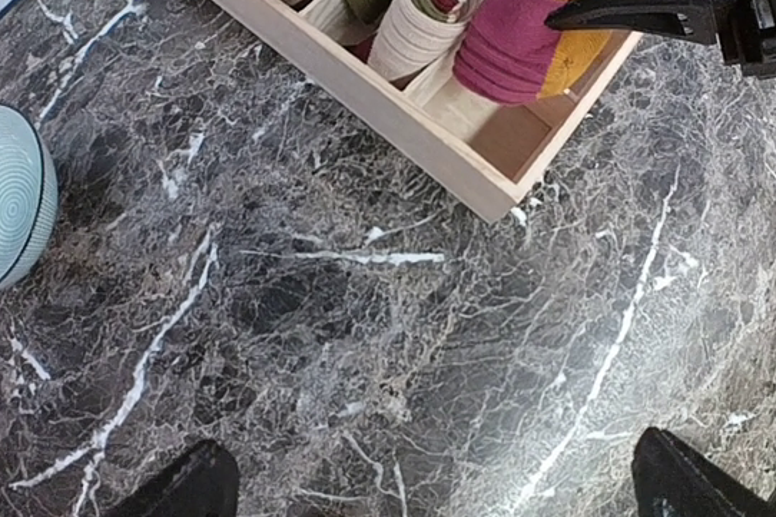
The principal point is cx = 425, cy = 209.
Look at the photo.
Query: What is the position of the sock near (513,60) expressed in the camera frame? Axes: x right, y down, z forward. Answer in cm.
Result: 4.1, -7.0, 22.2
